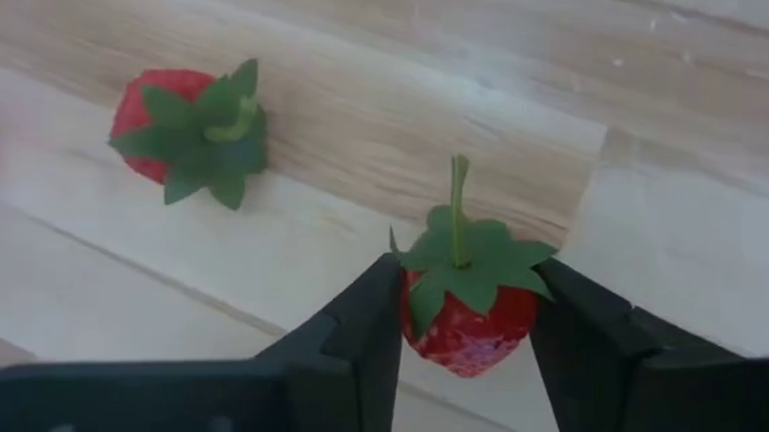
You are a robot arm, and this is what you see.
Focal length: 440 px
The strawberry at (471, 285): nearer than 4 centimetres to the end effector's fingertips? Yes.
